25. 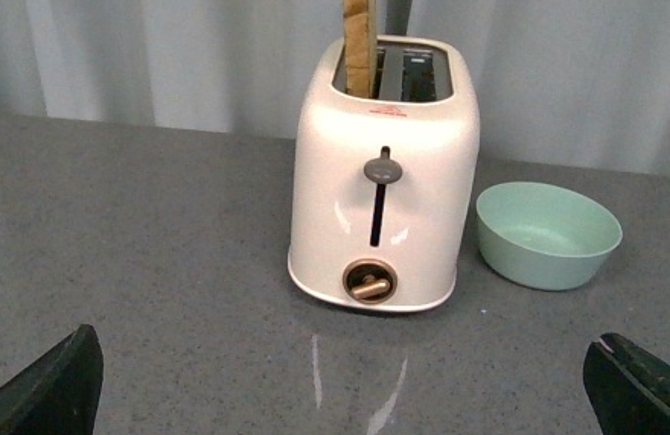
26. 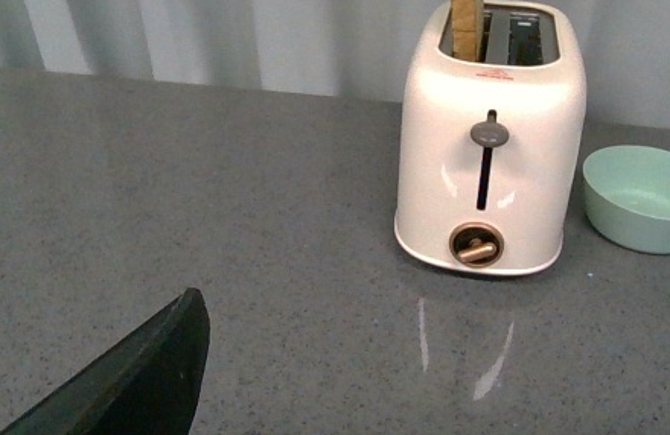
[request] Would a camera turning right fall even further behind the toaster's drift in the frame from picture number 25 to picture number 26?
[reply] no
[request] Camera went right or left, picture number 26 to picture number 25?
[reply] right
